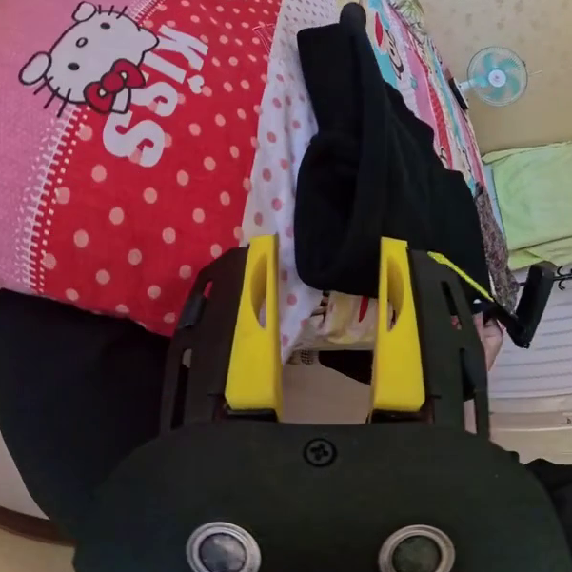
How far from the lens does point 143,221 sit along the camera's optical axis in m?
0.117

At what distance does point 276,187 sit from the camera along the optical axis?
0.166 m

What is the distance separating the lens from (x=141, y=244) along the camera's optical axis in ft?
0.391

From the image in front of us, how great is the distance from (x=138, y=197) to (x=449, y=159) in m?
0.748

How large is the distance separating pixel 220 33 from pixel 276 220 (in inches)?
5.83

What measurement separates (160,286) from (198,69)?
129 mm

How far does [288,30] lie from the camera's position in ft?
0.625

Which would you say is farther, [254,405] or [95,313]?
[95,313]

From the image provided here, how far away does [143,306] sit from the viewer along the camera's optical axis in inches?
5.21

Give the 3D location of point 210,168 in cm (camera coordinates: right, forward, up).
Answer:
(-4.3, 13.5, 6.2)

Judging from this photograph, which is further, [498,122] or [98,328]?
[498,122]

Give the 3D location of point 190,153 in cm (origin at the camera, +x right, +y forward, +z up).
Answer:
(-5.2, 12.6, 6.7)

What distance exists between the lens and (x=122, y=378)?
13.1cm

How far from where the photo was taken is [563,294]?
4.698ft

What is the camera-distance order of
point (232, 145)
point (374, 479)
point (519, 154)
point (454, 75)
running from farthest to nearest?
point (519, 154), point (454, 75), point (232, 145), point (374, 479)

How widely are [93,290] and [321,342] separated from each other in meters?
0.168

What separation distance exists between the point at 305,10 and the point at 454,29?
147.8cm

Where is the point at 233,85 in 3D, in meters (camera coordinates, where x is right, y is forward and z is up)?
(-0.040, 0.143, 0.128)

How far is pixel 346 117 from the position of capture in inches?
7.05

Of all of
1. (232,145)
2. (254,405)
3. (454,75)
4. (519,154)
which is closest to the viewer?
(254,405)

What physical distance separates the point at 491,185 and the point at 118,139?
2441 mm

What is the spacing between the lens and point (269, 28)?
169 millimetres

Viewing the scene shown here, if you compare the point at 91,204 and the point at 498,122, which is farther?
the point at 498,122
